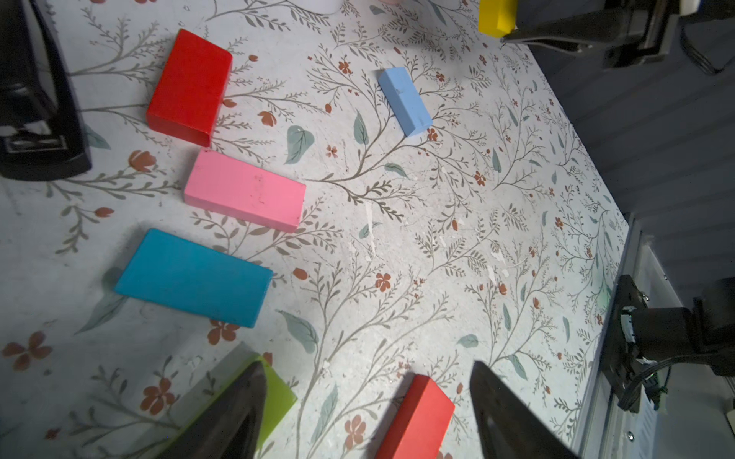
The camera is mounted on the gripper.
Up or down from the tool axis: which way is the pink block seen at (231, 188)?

Up.

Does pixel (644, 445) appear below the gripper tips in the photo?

Yes.

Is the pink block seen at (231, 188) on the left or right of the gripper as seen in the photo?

Left.

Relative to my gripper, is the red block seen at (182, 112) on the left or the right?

Left.

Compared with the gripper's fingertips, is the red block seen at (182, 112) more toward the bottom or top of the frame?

Top.

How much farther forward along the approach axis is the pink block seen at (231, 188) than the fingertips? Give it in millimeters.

About 75 mm.

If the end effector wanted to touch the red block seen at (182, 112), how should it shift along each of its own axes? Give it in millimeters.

Left by 101 mm; up by 78 mm; forward by 90 mm.

